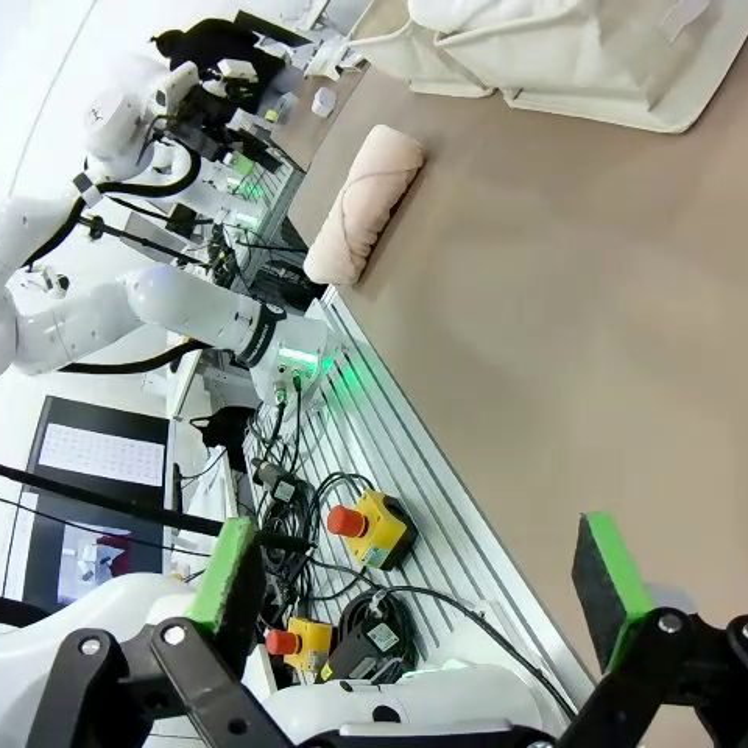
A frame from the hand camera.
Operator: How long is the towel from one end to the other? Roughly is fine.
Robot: 22 centimeters
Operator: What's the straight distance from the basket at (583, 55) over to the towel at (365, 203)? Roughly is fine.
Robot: 38 centimeters
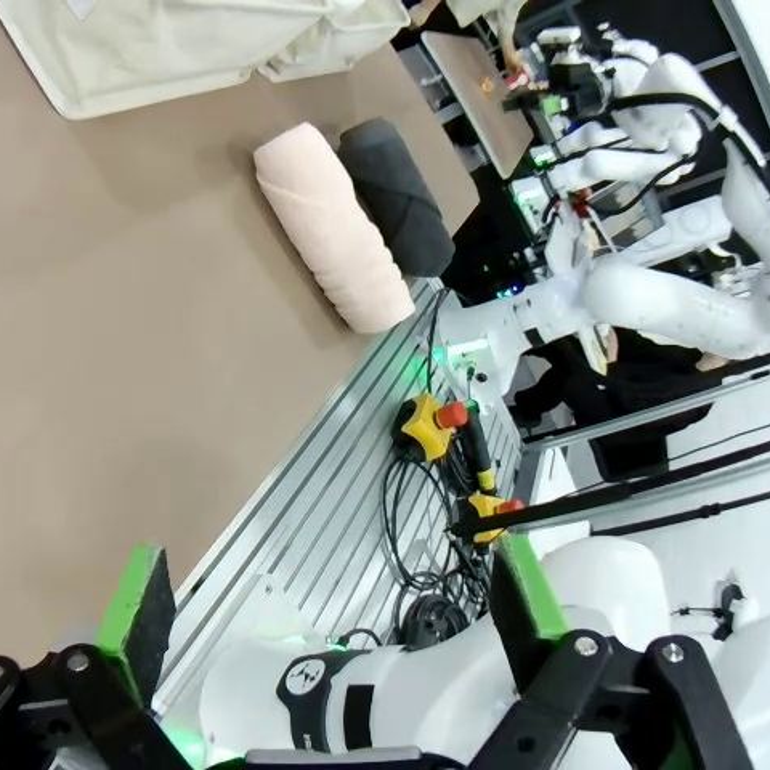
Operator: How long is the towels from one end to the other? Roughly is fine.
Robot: 21 centimeters
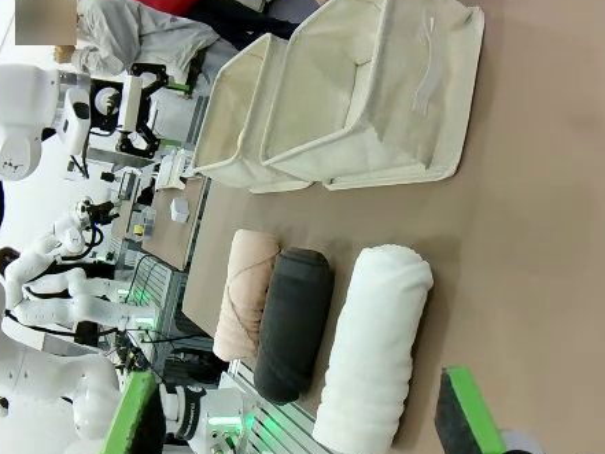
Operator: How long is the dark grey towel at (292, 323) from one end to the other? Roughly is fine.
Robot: 21 centimeters
